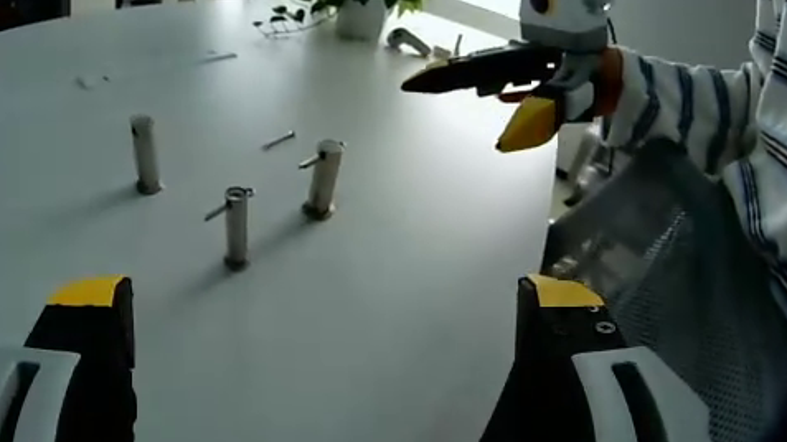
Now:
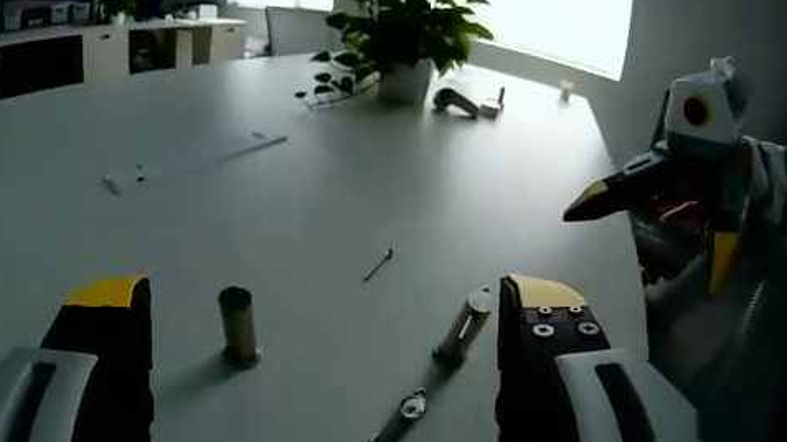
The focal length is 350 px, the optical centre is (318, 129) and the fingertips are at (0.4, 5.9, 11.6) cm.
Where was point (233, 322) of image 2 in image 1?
[139, 142]
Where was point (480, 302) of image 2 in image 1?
[331, 146]
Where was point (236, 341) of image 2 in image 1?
[141, 164]
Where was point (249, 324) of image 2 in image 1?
[152, 147]
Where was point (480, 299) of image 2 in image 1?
[331, 144]
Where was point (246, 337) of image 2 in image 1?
[149, 163]
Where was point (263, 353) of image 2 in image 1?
[164, 188]
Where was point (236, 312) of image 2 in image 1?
[141, 135]
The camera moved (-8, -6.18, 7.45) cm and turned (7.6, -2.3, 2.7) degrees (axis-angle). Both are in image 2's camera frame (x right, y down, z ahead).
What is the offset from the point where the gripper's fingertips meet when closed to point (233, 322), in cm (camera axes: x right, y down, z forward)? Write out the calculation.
In image 1: (139, 142)
Lens distortion: too large to triangulate
Estimated depth ≈ 17.4 cm
Right of the camera ≈ -4.8 cm
Down from the camera ≈ 11.1 cm
From the fingertips = (right, down, depth) − fingertips = (-4.8, 11.1, 17.4) − (0.4, 5.9, 11.6) = (-5.2, 5.2, 5.8) cm
Between the fingers? no
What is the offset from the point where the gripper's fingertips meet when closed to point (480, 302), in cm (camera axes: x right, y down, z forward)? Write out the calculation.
In image 1: (331, 146)
Lens distortion: too large to triangulate
Estimated depth ≈ 18.4 cm
Right of the camera ≈ 10.3 cm
Down from the camera ≈ 11.0 cm
From the fingertips = (right, down, depth) − fingertips = (10.3, 11.0, 18.4) − (0.4, 5.9, 11.6) = (9.9, 5.1, 6.8) cm
Between the fingers? no
